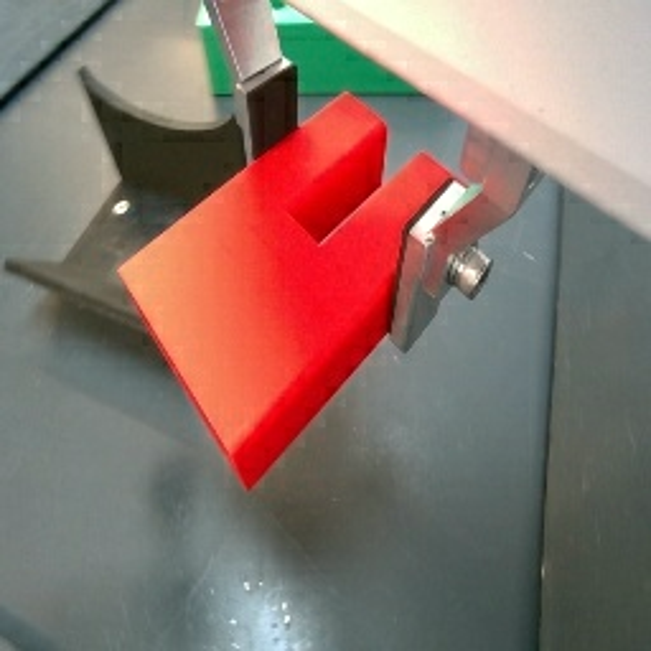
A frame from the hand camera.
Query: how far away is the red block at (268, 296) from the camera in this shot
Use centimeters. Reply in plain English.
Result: Along the camera's viewing axis, the red block at (268, 296) is 12 cm out.
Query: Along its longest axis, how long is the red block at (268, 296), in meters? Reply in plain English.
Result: End to end, the red block at (268, 296) spans about 0.11 m.
